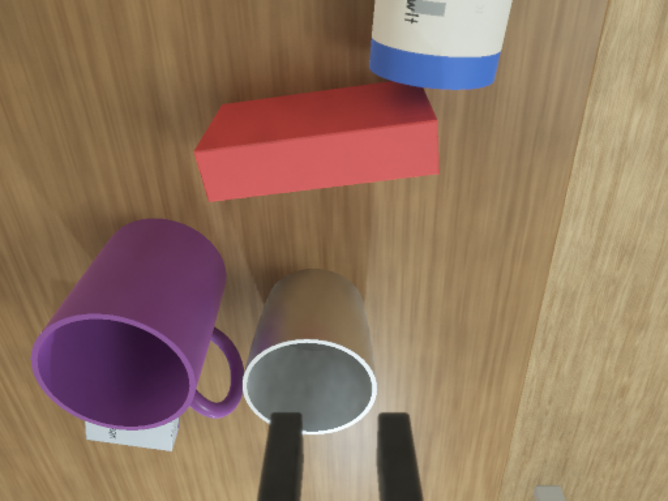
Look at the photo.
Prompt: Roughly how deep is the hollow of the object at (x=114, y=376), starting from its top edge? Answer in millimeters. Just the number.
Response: 102

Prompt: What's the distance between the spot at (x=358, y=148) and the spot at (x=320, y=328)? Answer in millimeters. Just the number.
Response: 119

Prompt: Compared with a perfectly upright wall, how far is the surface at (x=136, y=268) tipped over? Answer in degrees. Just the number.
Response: 1

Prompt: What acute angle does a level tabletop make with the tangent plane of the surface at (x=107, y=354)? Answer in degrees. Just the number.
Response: 89

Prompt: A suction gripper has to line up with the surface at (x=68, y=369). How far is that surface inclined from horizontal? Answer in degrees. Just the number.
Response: 90

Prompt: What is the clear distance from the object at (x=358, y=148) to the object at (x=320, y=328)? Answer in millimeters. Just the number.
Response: 92

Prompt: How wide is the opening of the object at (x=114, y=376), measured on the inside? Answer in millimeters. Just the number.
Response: 84

